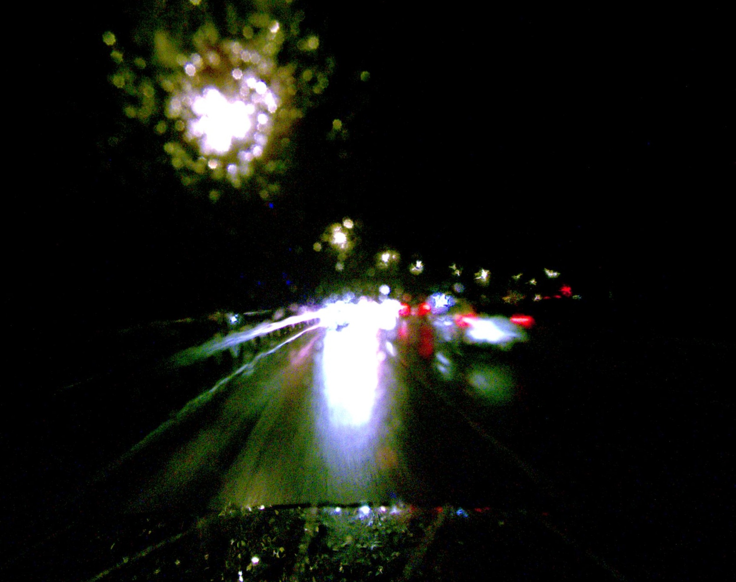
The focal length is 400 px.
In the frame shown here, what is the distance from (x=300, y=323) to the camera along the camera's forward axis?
22.7 m

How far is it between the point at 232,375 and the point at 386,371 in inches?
140

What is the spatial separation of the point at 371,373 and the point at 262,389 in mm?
2675

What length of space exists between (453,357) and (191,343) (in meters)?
9.45

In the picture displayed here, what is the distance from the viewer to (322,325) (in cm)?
2441

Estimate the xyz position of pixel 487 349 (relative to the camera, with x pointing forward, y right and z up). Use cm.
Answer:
(953, 273, -135)

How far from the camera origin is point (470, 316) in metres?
10.3

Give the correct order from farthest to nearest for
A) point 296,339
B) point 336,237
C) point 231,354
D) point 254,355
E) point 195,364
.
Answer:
point 336,237 → point 296,339 → point 254,355 → point 231,354 → point 195,364

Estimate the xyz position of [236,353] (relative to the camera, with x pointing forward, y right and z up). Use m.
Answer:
(11.83, -4.05, -1.94)

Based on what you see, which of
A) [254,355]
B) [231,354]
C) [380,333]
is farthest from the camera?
[380,333]

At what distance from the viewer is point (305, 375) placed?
8.95 metres

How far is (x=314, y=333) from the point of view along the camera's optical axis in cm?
1945

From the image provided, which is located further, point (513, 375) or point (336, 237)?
point (336, 237)

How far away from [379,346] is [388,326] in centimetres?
902

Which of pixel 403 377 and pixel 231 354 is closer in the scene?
pixel 403 377

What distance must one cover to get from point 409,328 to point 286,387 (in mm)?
15572

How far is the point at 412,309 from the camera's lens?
74.8 ft

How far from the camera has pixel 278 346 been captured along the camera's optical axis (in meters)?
14.2

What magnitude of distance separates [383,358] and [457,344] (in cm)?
207

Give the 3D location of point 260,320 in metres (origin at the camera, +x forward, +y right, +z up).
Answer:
(23.94, -6.63, -1.83)

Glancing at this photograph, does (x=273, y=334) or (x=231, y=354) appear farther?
(x=273, y=334)

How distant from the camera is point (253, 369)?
956cm

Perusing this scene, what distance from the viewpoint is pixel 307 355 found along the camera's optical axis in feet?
39.7
